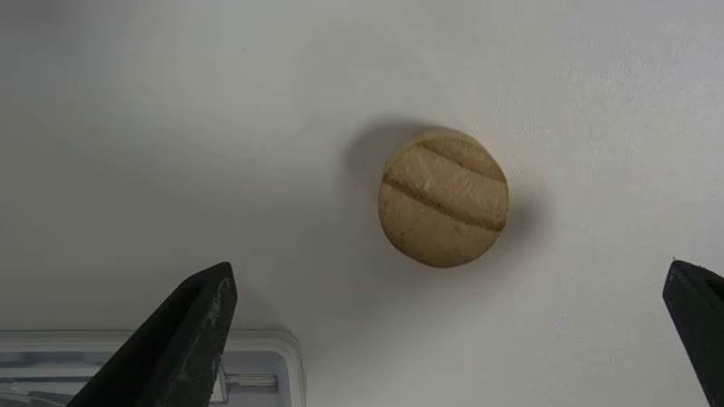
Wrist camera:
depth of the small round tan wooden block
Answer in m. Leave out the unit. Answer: 0.142
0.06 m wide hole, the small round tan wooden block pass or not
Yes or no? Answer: Yes.
